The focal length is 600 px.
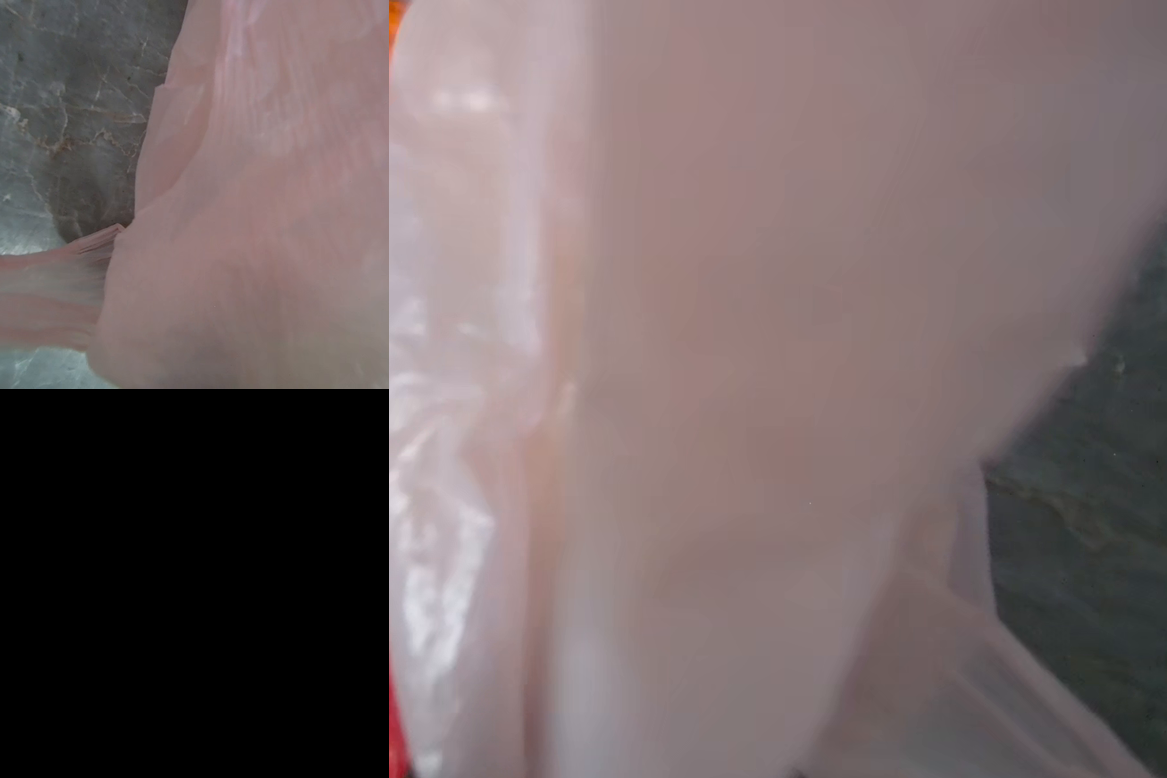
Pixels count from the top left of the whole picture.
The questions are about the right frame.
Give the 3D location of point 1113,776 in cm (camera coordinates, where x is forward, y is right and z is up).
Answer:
(13.9, 5.7, -6.6)

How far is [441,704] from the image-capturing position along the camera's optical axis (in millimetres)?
75

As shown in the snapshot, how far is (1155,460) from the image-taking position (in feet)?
0.46

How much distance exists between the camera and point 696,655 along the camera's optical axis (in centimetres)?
12.1

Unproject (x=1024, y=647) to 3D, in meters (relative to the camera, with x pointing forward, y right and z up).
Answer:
(0.140, 0.044, -0.046)

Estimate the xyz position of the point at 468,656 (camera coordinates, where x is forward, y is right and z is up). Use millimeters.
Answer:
(85, -46, -38)

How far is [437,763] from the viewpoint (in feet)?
0.21

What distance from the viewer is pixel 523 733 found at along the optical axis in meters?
0.08

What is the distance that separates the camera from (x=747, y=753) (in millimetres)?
74

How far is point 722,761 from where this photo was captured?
7.8cm

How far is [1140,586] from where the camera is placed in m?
0.14

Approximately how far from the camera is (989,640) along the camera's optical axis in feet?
0.47
